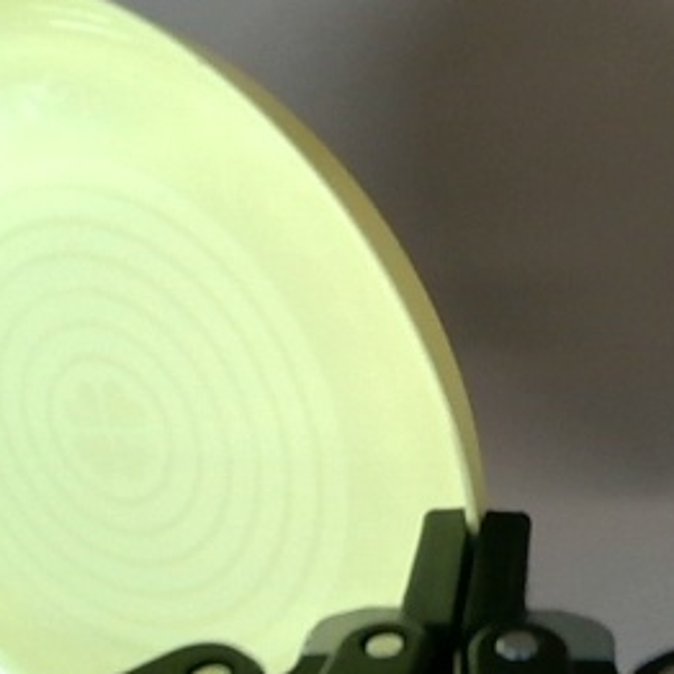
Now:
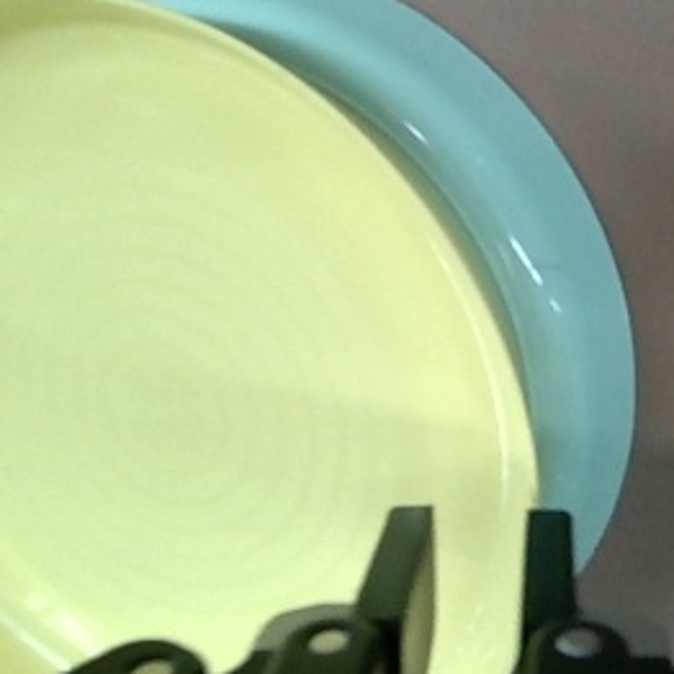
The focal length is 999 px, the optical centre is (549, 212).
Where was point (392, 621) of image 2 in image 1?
on the gripper
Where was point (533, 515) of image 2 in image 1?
on the gripper
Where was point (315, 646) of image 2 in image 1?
on the gripper
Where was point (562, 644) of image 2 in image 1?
on the gripper
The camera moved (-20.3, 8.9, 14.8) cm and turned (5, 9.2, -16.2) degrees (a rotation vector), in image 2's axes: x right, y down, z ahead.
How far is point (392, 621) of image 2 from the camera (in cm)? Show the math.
Match in image 1: it moves with the camera, so can't triangulate
Estimated depth ~ 12.8 cm
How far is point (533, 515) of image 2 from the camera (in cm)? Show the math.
Match in image 1: it moves with the camera, so can't triangulate
Estimated depth ~ 15.5 cm
